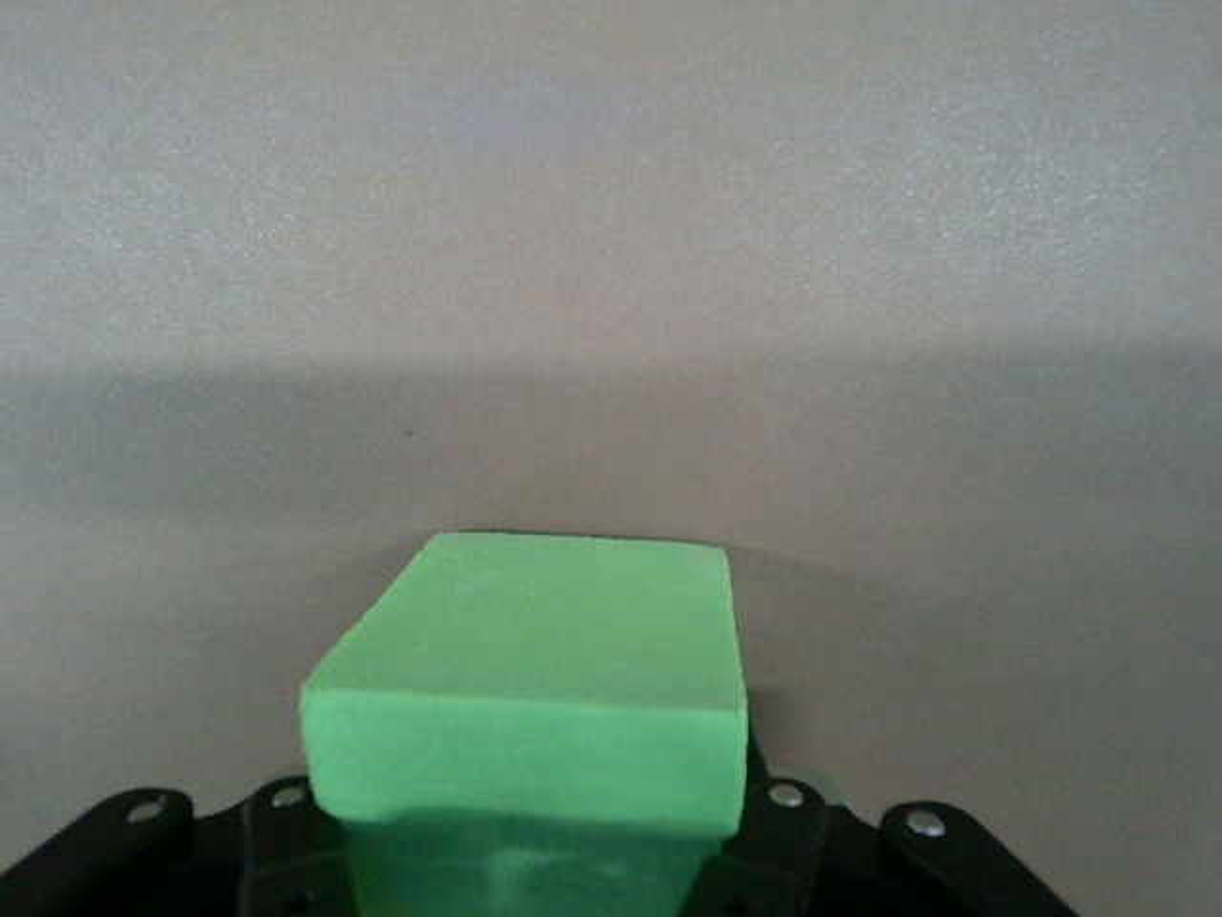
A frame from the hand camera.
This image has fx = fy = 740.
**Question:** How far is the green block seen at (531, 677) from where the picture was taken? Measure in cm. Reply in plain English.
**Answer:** The range from the camera to the green block seen at (531, 677) is 10.1 cm.

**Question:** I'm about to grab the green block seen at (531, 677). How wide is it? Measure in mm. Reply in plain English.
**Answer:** From the image, the width of the green block seen at (531, 677) is estimated at 59 mm.

